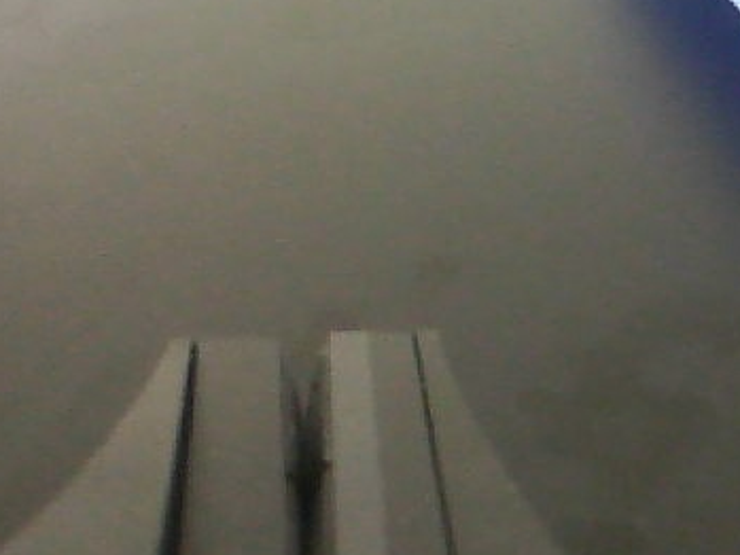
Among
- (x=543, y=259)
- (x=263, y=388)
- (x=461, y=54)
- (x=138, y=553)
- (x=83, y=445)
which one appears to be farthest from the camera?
(x=461, y=54)

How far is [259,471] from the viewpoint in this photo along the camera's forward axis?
0.092 meters

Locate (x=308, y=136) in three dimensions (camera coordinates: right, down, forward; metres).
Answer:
(-0.021, -0.047, 0.350)

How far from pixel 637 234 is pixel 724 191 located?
0.097 ft

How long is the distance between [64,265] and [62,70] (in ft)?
0.383

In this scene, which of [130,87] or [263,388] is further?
[130,87]

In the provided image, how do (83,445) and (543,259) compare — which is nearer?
(83,445)

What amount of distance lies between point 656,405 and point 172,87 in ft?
0.705

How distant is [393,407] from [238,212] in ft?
0.769

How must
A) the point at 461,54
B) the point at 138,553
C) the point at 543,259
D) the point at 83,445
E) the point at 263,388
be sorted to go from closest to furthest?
the point at 138,553, the point at 263,388, the point at 83,445, the point at 543,259, the point at 461,54

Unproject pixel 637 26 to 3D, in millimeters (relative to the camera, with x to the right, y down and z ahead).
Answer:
(94, -88, 365)

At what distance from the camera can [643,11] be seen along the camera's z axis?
0.371m

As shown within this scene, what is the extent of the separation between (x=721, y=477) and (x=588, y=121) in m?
0.131

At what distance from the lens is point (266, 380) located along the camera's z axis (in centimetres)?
10.3

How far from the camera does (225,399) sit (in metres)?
0.101

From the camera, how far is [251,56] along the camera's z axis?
390 mm

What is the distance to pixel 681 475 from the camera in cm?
24.3

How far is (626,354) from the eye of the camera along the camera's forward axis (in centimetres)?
26.8

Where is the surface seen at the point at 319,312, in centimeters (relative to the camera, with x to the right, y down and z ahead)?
(-1.4, 1.0, 29.2)

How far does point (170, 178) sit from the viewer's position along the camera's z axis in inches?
13.57

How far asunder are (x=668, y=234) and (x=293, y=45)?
0.545 ft

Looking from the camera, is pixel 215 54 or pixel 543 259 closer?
pixel 543 259

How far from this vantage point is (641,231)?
29.7 centimetres
